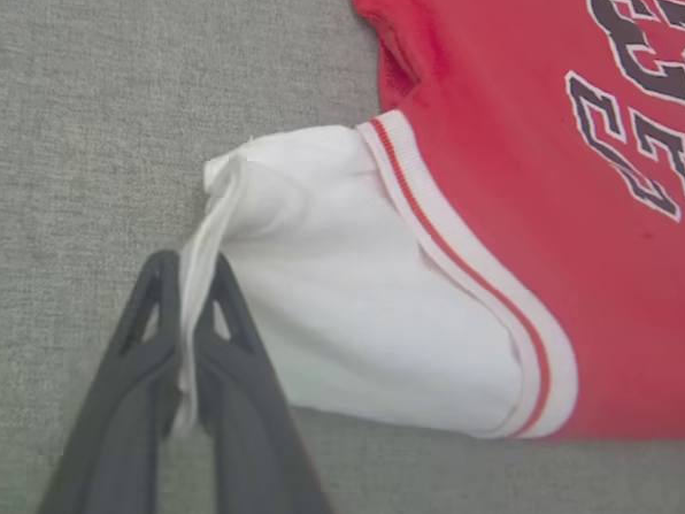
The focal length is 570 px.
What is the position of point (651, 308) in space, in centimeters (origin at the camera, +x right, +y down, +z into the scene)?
(9.5, 1.6, 20.3)

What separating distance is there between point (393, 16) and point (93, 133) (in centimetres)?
12.8

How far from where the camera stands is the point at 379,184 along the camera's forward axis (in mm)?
174

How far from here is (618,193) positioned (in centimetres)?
22.6

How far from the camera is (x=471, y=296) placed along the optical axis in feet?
0.542

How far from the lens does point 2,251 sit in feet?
0.442

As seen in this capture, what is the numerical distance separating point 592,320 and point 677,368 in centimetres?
3.4

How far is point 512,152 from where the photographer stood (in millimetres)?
209

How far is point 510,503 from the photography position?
0.580 feet

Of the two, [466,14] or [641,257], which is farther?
[466,14]

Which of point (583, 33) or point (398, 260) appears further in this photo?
point (583, 33)

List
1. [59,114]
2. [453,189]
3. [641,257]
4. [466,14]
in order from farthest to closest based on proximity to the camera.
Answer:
1. [466,14]
2. [641,257]
3. [453,189]
4. [59,114]

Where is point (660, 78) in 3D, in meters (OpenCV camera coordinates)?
(0.142, -0.082, 0.286)

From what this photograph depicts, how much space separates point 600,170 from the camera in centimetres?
23.0

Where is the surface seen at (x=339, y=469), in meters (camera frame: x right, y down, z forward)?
(-0.002, 0.057, 0.157)

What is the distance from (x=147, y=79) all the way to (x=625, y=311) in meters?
0.167

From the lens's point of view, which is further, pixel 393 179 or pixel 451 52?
pixel 451 52

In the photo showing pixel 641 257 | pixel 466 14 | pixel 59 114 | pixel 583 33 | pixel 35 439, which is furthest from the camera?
pixel 583 33

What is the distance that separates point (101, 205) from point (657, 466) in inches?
7.55

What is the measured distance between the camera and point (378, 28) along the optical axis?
0.224m

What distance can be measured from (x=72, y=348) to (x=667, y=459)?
18.8 centimetres

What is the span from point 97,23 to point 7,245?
86mm

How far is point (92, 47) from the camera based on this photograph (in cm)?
16.9
